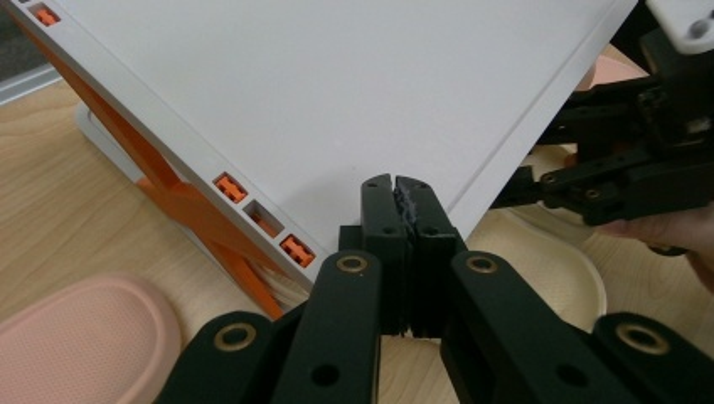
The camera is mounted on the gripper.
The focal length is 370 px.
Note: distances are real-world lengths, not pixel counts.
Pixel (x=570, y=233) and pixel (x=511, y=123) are 24.1 cm apart.
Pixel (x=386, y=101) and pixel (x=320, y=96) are 2.4 cm apart.
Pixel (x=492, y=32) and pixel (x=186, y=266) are 23.6 cm apart.
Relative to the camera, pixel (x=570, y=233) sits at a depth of 33.2 cm.
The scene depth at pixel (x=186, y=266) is 25.6 cm.
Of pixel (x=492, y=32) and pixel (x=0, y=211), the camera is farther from pixel (x=0, y=211).
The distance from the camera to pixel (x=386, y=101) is 13.3 cm.
